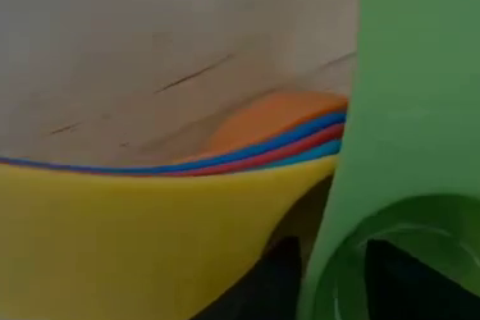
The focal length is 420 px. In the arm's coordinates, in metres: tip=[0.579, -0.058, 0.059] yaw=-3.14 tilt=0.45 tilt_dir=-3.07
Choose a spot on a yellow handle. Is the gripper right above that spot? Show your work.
Yellow handle: pixel (104, 255)
Where the gripper would land: (263, 194)
Offset right in the picture ≈ -0.055 m
Offset up in the picture ≈ 0.010 m (measured in the arm's xy plane; from this camera angle, the point appears below the landing spot)
Picture right, in the arm's axes = (cos(yaw), sin(yaw)) = (cos(-3.14), sin(-3.14)) = (-1.000, -0.002)
Picture up, in the arm's axes = (-sin(yaw), cos(yaw)) = (0.002, -1.000)
Move = offset right · picture right + offset up · picture up = -0.055 · (-1.000, -0.002) + 0.010 · (0.002, -1.000) = (0.055, -0.010) m
Target = tip + move = (0.579, -0.058) + (0.055, -0.010) = (0.634, -0.068) m
Distance to move = √(0.055² + (-0.010)²) = 0.056 m
Lined up (within 0.02 m)? 0.056 ≥ 0.02, so no
